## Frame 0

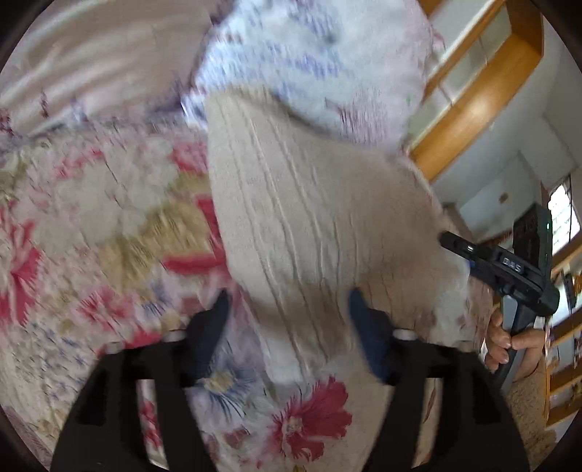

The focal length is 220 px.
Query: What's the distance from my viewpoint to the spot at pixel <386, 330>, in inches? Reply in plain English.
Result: 3.1 in or so.
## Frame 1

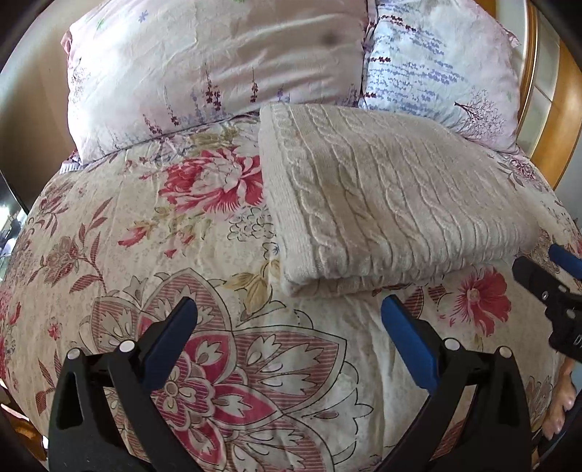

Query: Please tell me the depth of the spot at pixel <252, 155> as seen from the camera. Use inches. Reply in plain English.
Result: That's 8.9 in.
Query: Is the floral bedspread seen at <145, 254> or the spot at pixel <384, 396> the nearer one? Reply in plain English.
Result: The spot at pixel <384, 396> sits closer.
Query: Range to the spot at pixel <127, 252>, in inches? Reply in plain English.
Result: It's 6.0 in away.
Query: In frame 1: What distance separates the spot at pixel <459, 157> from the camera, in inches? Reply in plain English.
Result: 6.2 in, roughly.
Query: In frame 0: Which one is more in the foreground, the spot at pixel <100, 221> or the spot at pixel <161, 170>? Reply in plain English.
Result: The nearer one is the spot at pixel <100, 221>.
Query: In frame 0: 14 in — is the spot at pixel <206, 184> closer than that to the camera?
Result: Yes
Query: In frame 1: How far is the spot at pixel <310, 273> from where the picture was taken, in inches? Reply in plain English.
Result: Somewhere near 3.8 in.
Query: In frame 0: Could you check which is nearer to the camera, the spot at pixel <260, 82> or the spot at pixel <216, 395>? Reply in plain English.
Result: The spot at pixel <216, 395> is nearer the lens.
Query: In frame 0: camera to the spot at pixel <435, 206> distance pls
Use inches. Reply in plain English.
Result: Around 16.4 in.
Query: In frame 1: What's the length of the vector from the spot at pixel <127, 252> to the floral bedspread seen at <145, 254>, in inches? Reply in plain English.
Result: The distance is about 0.9 in.
